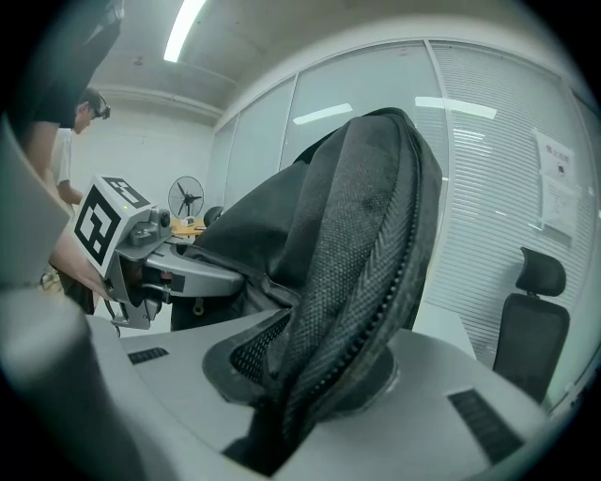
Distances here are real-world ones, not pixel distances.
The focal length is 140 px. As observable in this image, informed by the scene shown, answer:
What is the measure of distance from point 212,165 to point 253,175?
1518 millimetres

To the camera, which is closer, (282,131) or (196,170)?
(282,131)

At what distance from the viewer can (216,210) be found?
2.263 feet

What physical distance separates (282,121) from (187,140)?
7.674ft

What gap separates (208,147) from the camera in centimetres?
218.5

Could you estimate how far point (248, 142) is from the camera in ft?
4.372

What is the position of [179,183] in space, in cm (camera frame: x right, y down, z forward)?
(-210.9, -96.7, 191.8)

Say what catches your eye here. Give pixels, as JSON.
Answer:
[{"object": "notice", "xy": [561, 189]}]

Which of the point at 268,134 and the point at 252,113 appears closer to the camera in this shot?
the point at 268,134

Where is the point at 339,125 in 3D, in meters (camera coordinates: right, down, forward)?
(0.230, -0.693, 0.710)

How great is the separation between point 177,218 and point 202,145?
1.472 meters

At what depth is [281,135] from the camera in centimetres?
101.0

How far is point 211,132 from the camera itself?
214.3cm

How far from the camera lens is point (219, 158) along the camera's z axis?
74.36 inches

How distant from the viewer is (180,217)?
2.044 m

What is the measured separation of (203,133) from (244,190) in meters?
2.138

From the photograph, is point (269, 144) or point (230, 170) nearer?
point (269, 144)

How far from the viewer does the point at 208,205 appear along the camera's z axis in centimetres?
219.6
